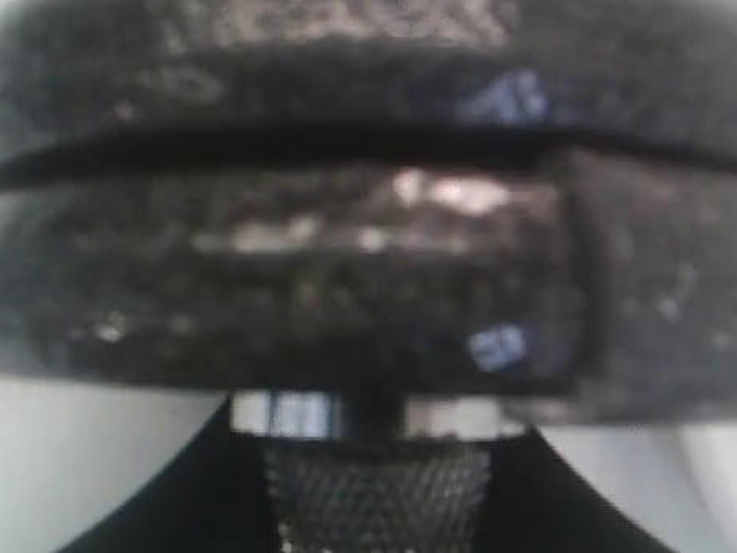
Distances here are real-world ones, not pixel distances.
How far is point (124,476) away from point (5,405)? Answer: 0.9 inches.
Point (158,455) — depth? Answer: 5.2 inches.
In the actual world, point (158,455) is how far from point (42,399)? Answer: 0.8 inches.
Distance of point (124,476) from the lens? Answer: 5.2 inches.
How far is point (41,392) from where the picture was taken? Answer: 5.2 inches.
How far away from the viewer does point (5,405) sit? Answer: 5.2 inches.
